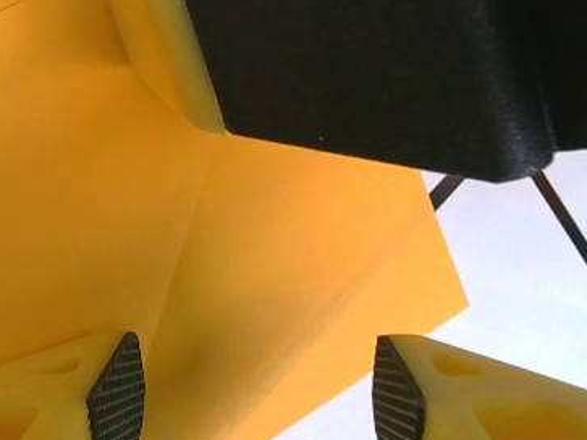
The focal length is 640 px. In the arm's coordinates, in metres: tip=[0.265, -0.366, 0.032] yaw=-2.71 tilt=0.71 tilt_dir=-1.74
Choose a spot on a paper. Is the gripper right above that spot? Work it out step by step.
Paper: pixel (42, 206)
Going straight down, the gripper lands at: (203, 333)
Gap right in the image ≈ -0.029 m
Gap up in the image ≈ 0.023 m
Image right, in the arm's axes = (cos(yaw), sin(yaw)) = (cos(-2.71), sin(-2.71)) = (-0.908, -0.418)
Image up, in the arm's axes = (-sin(yaw), cos(yaw)) = (0.418, -0.908)
Move = gap right × image right + gap up × image up = -0.029 × (-0.908, -0.418) + 0.023 × (0.418, -0.908) = (0.036, -0.009) m
Target = tip + move = (0.265, -0.366) + (0.036, -0.009) = (0.301, -0.375) m
Length of the move = √(0.036² + (-0.009)²) = 0.037 m
Lined up (within 0.02 m)? 0.037 ≥ 0.02, so no
